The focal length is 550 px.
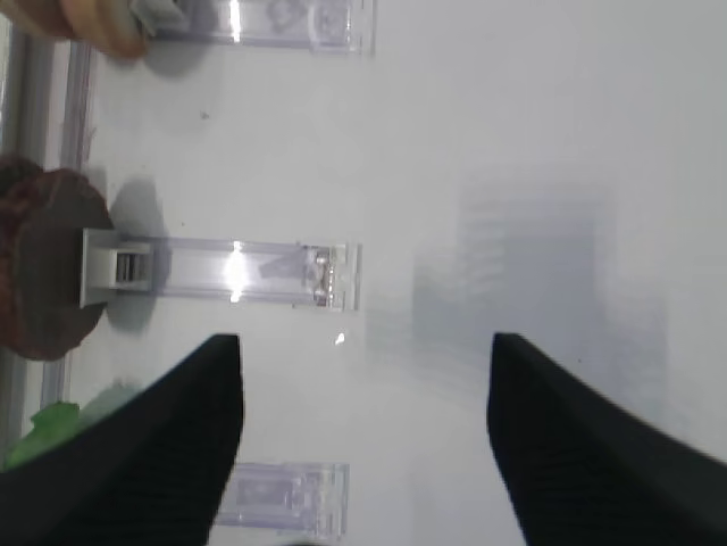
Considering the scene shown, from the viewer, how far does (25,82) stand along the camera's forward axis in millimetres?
326

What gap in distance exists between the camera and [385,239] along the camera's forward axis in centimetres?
32.2

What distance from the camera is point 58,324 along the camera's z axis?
0.874ft

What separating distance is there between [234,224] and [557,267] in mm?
188

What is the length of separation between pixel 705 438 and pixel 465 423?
136 millimetres

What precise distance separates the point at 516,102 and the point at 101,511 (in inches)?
12.10

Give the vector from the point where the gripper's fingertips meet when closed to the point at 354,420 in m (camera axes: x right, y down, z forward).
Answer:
(-0.006, 0.070, 0.198)

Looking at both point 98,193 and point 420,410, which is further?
point 420,410

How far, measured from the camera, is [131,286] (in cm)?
29.9

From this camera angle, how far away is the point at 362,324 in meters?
0.321

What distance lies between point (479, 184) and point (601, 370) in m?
0.126

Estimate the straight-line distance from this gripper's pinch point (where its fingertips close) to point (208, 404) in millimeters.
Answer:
37

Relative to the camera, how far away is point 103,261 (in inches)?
11.11

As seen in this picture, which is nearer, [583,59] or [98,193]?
[98,193]

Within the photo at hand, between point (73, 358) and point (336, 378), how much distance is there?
6.04 inches

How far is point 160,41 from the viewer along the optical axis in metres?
0.326

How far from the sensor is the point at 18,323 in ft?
0.783

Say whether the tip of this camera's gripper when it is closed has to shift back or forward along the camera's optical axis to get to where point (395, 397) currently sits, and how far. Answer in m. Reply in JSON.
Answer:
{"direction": "forward", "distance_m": 0.198}

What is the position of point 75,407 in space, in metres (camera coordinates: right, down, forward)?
(-0.155, 0.081, 0.297)

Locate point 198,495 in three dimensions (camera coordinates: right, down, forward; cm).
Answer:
(-2.9, 4.1, 9.5)

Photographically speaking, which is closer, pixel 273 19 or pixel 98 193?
pixel 98 193

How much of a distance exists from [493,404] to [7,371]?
12.35 inches

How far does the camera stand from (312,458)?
321 millimetres

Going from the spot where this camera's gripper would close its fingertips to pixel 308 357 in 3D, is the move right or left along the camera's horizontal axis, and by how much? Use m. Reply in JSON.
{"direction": "left", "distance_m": 0.033}

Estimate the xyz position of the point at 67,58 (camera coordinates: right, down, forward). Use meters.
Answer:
(-0.174, -0.115, 0.326)
